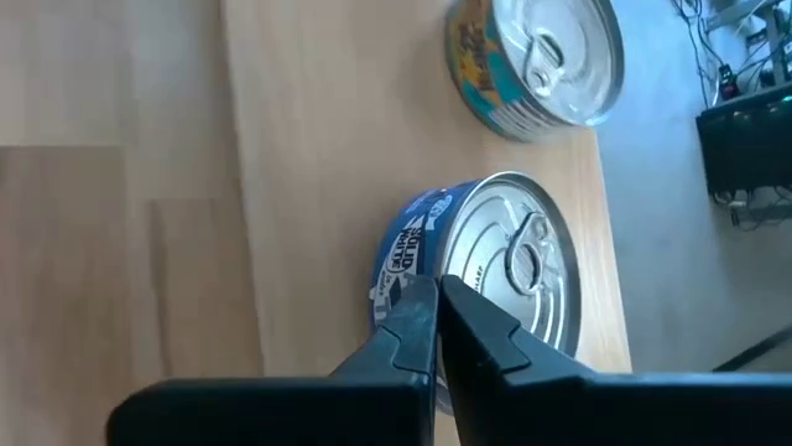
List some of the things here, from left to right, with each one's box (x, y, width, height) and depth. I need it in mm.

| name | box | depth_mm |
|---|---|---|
| blue tuna can | [369, 172, 213, 185] | 130 |
| teal and orange can | [446, 0, 178, 142] | 163 |

